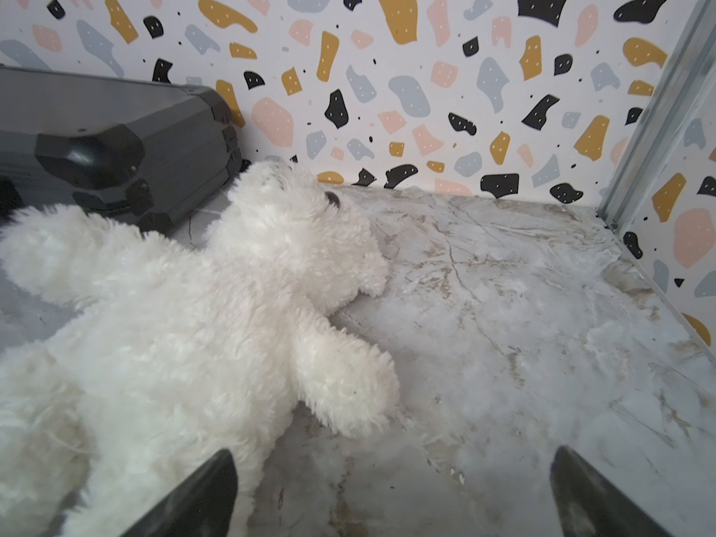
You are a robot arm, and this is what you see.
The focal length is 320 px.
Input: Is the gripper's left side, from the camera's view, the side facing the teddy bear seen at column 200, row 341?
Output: yes
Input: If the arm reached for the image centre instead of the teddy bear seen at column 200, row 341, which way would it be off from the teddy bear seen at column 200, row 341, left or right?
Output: right
